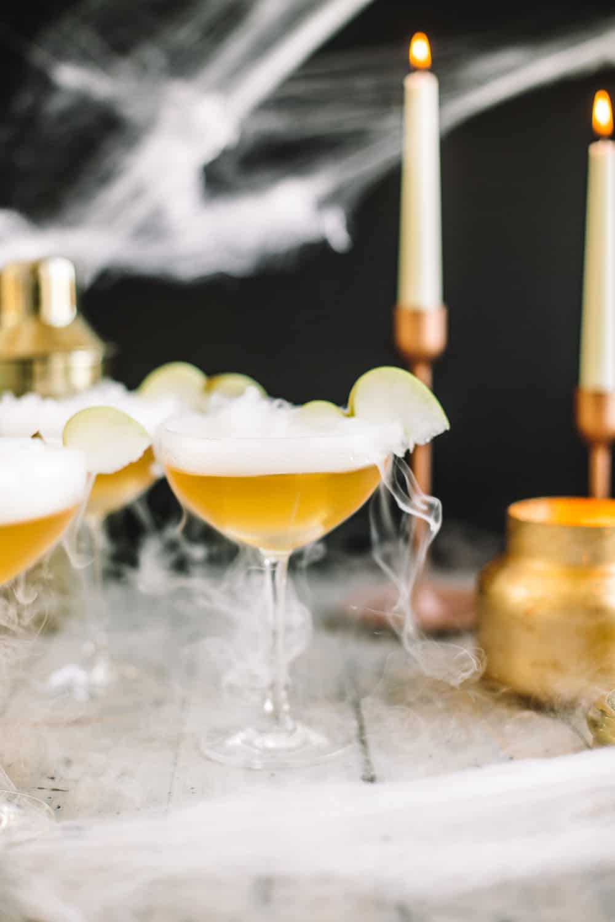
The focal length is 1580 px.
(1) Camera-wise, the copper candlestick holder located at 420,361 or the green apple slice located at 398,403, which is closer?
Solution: The green apple slice
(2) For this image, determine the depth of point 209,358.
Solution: 102.7 centimeters
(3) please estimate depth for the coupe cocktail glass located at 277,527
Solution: 71.7 centimeters
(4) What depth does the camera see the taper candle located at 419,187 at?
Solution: 82.8 centimeters
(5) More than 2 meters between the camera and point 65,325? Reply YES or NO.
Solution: NO
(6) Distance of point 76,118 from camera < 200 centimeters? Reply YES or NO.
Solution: YES
